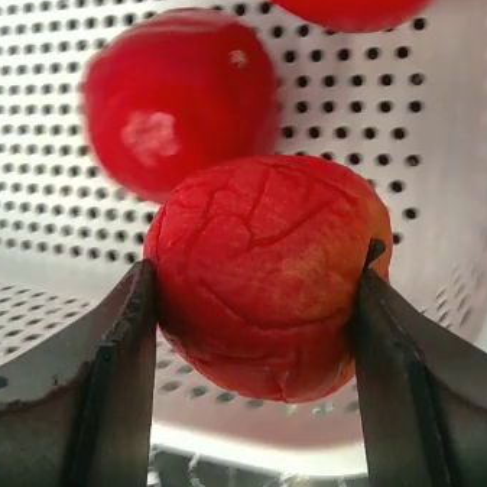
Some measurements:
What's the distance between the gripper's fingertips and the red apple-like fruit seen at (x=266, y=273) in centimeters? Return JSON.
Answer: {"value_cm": 2.5}
